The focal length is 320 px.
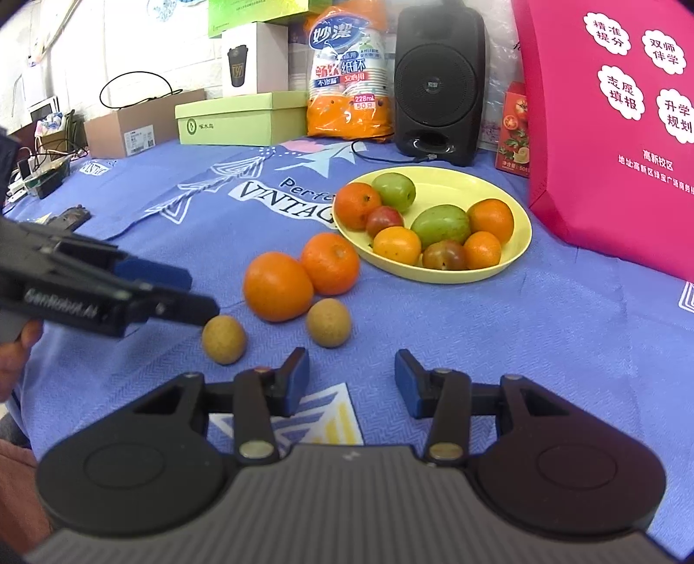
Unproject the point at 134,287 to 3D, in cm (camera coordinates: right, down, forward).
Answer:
(-10.3, 0.5, 12.9)

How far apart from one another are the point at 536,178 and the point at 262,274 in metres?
0.279

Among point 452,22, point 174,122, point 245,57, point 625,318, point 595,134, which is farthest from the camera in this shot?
point 174,122

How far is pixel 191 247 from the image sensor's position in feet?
0.878

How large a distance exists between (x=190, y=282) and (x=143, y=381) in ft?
0.266

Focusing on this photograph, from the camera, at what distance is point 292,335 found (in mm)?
190

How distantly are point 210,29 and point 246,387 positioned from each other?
748 millimetres

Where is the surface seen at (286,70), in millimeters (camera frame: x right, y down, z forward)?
(-128, -421, 550)

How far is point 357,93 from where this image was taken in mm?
461

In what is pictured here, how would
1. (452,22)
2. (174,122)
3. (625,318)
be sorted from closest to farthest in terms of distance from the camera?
(625,318), (452,22), (174,122)

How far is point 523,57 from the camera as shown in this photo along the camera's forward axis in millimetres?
306

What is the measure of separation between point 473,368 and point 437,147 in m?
0.352

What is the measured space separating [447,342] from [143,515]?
0.177 metres

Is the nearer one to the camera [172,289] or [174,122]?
[172,289]

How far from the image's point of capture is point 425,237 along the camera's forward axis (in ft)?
0.800

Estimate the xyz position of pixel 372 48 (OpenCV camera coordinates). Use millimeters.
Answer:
(37, -376, 431)

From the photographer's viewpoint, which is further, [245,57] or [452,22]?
[245,57]

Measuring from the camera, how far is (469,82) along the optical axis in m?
0.339

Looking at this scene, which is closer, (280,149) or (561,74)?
(561,74)

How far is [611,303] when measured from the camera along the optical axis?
0.654ft

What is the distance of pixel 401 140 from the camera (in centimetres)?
43.9

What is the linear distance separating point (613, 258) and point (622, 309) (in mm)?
80

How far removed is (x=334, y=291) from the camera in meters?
0.211
